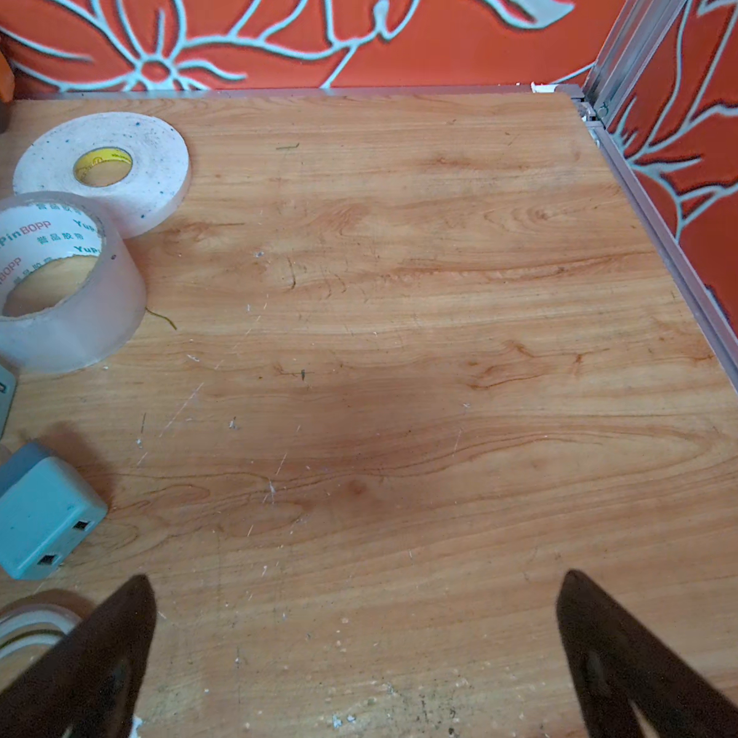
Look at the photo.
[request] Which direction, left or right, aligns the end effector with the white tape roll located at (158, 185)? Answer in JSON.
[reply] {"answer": "left"}
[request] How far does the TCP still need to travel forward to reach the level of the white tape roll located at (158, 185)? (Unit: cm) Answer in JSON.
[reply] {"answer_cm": 26.8}
